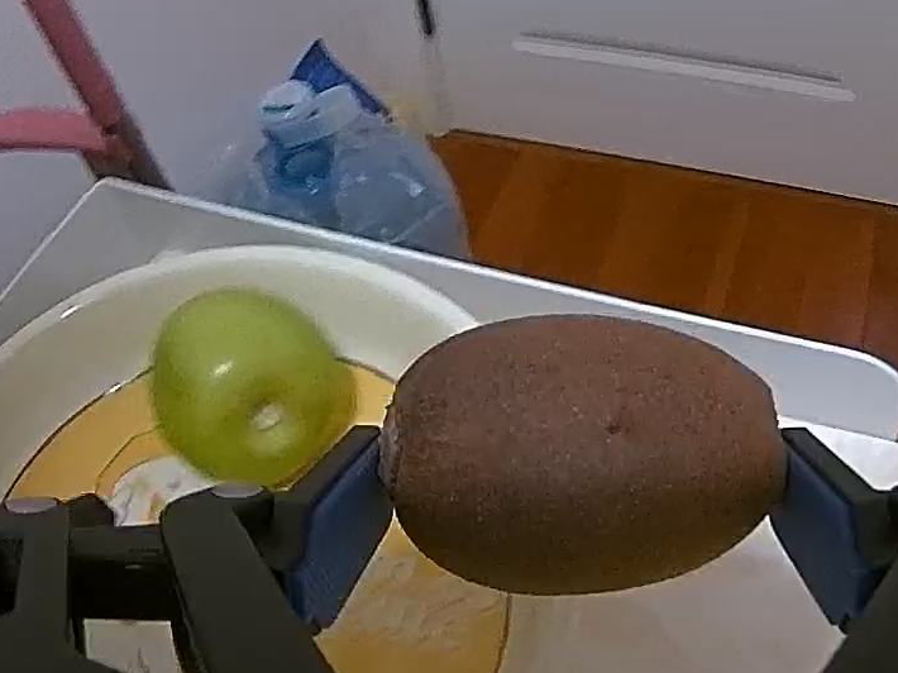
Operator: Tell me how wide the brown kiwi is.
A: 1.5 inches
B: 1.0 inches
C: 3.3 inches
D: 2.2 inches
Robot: A: 1.5 inches
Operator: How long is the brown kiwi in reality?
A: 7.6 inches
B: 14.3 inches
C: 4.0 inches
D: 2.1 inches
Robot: D: 2.1 inches
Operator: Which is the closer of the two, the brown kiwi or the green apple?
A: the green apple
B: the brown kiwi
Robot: B: the brown kiwi
